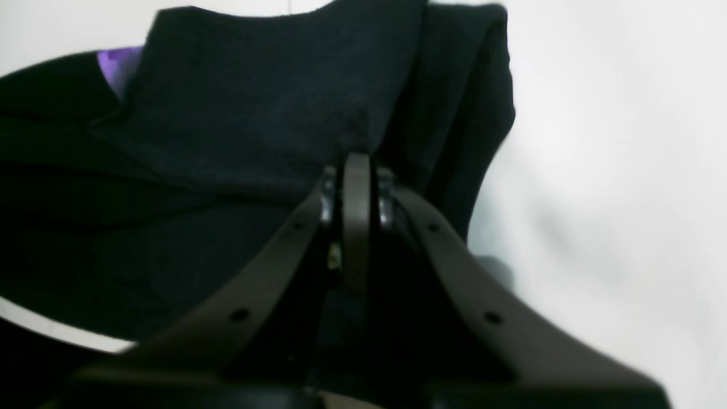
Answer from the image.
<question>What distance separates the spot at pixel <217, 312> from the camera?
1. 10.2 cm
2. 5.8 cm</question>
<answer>2</answer>
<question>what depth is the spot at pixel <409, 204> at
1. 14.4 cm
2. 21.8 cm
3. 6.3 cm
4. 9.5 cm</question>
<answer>4</answer>
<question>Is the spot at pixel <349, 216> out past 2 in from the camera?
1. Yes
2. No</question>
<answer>1</answer>
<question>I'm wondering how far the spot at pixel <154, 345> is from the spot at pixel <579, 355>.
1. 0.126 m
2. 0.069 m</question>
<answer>2</answer>
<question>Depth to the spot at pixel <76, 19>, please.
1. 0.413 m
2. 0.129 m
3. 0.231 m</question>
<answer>3</answer>
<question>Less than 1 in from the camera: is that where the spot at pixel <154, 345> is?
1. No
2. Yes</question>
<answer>1</answer>
